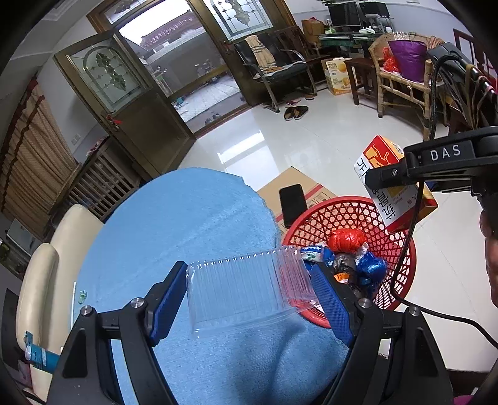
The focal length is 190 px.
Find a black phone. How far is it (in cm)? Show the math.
Pixel: (293, 201)
Edge pixels: (281, 207), (306, 204)
Apparent span = sqrt((306 - 281)^2 + (207 - 204)^2) = 25 px
True span ≈ 7.2 cm
Depth = focal length * true span / apparent span = 190 * 7.2 / 25 = 54.7 cm
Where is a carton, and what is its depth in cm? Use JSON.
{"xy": [334, 68], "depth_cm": 145.8}
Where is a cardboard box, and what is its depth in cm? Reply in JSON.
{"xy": [395, 203], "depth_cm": 12.8}
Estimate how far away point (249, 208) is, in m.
0.359
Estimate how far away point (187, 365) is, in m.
0.217
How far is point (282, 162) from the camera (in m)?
1.393
